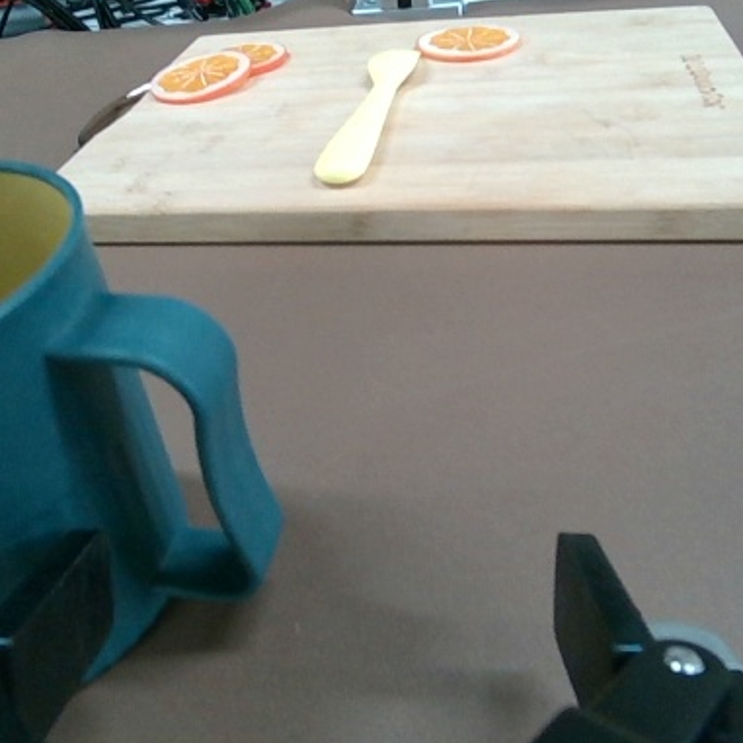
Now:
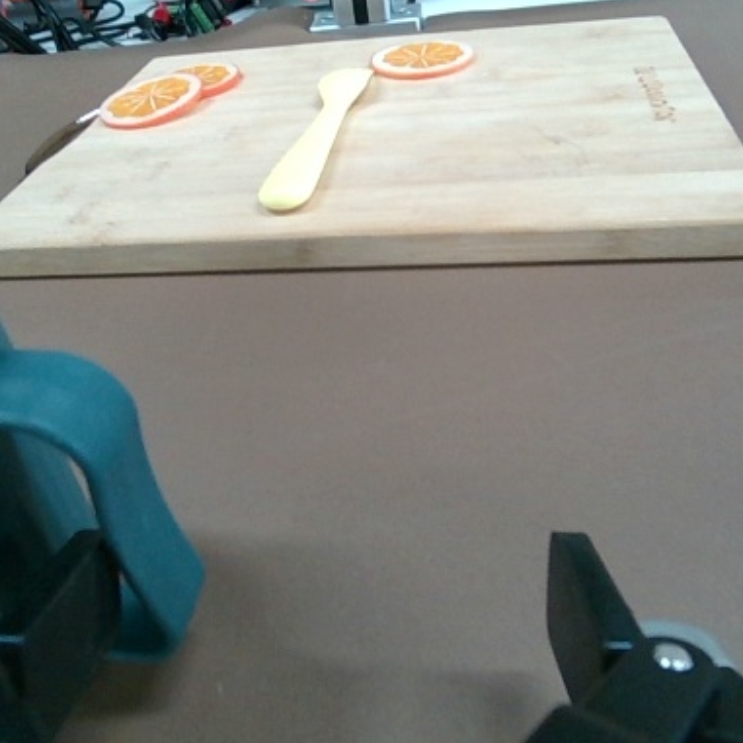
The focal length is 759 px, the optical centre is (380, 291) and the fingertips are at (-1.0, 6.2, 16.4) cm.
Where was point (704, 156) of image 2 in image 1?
out of view
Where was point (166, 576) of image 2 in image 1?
[258, 516]
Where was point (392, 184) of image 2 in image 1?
[445, 161]
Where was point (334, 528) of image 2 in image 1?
[399, 485]
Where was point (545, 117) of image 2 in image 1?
[593, 101]
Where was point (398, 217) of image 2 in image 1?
[452, 193]
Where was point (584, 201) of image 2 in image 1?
[636, 182]
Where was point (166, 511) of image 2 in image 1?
[260, 455]
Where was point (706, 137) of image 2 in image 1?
out of view
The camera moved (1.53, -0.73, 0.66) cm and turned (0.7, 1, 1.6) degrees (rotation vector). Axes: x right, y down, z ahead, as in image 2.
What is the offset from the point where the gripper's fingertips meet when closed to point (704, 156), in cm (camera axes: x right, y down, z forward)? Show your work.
Same point in image 1: out of view, so can't triangulate
Depth by eye ≈ 30.3 cm
Right of the camera ≈ 13.1 cm
Down from the camera ≈ -5.4 cm
Offset = (right, down, depth) − fingertips = (13.1, -5.4, 30.3) − (-1.0, 6.2, 16.4) = (14.1, -11.6, 13.9) cm
Would closing now pinch that exact spot? no
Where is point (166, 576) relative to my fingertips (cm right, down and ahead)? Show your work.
Same point in image 1: (258, 516)
Lens distortion: small
Without the rotation = (258, 516) rotated by (-0.7, -1, -1.6) degrees = (250, 530)
Parallax in x = 250 − 166 = 84 px
Pixels from centre = 250 − 380 = -130 px
Depth = (focal length × move right − pixels from centre × move ahead) ÷ parallax = (759 × 1.53 − (-130) × 0.66) ÷ 84 = (1161.27 − (-85.8)) ÷ 84 = 1247.07 ÷ 84 = 14.8 cm
Right of the camera = (x − centre x) × depth ÷ focal length = (166 − 380) × 14.8 ÷ 759 = -4.2 cm
Down from the camera = (y − centre y) × depth ÷ focal length = (576 − 291) × 14.8 ÷ 759 = 5.6 cm
Offset = (right, down, depth) − fingertips = (-4.2, 5.6, 14.8) − (-1.0, 6.2, 16.4) = (-3.2, -0.6, -1.6) cm
Would closing now pinch that exact spot? maybe
